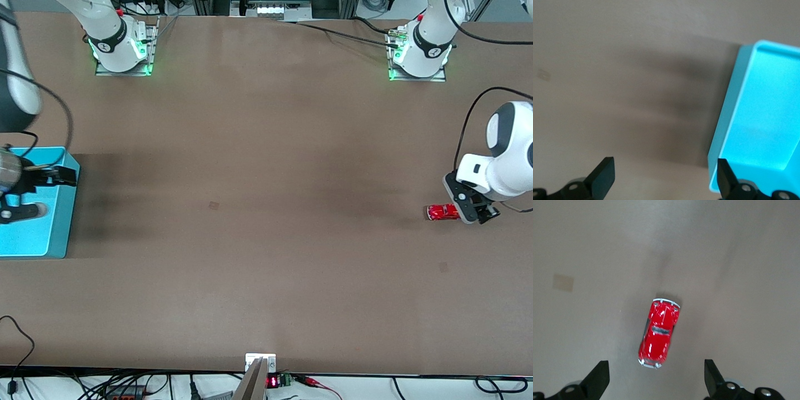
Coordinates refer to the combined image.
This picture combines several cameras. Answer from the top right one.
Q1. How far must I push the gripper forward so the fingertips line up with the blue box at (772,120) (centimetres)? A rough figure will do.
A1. 26cm

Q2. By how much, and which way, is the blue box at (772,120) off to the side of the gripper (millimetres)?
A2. right 243mm

